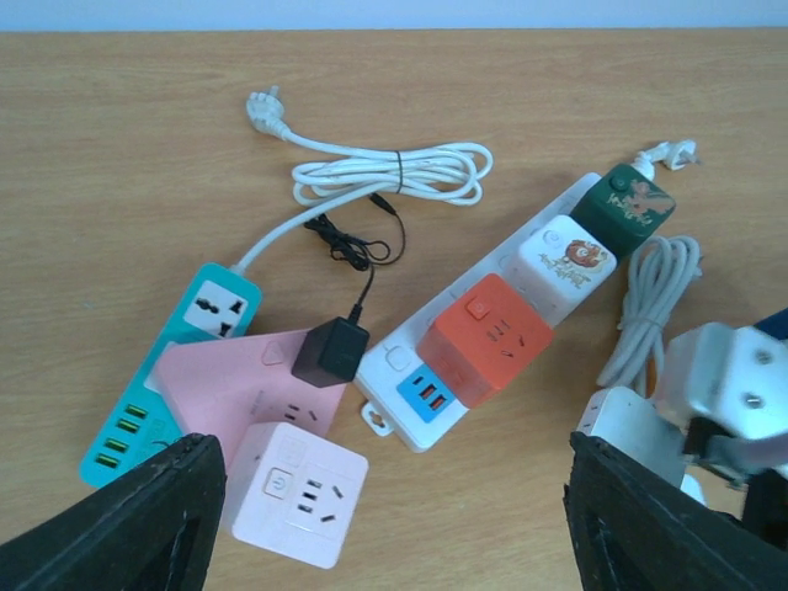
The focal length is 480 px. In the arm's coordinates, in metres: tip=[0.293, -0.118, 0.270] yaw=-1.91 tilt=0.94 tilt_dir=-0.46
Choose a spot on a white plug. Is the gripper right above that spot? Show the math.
White plug: at (293, 483)
Spot straight below the gripper: (337, 508)
Error right in the image ~ -0.024 m
Error up in the image ~ 0.011 m
Image right, in the arm's axes = (cos(yaw), sin(yaw)) = (cos(-1.91), sin(-1.91)) = (-0.333, -0.943)
Image up, in the arm's axes = (-sin(yaw), cos(yaw)) = (0.943, -0.333)
Move = error right * image right + error up * image up = -0.024 * (-0.333, -0.943) + 0.011 * (0.943, -0.333) = (0.018, 0.019) m
New position = tip + move = (0.293, -0.118) + (0.018, 0.019) = (0.311, -0.099) m
Distance to move = sqrt(0.018**2 + 0.019**2) = 0.026 m
Lined up (within 0.02 m)? 0.026 >= 0.02, so no
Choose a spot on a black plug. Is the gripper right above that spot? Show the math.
Black plug: at (335, 345)
Spot straight below the gripper: (337, 508)
Error right in the image ~ -0.008 m
Error up in the image ~ 0.087 m
Image right, in the arm's axes = (cos(yaw), sin(yaw)) = (cos(-1.91), sin(-1.91)) = (-0.333, -0.943)
Image up, in the arm's axes = (-sin(yaw), cos(yaw)) = (0.943, -0.333)
Move = error right * image right + error up * image up = -0.008 * (-0.333, -0.943) + 0.087 * (0.943, -0.333) = (0.085, -0.021) m
New position = tip + move = (0.293, -0.118) + (0.085, -0.021) = (0.378, -0.139) m
Distance to move = sqrt(0.085**2 + (-0.021)**2) = 0.088 m
Lined up (within 0.02 m)? 0.088 >= 0.02, so no
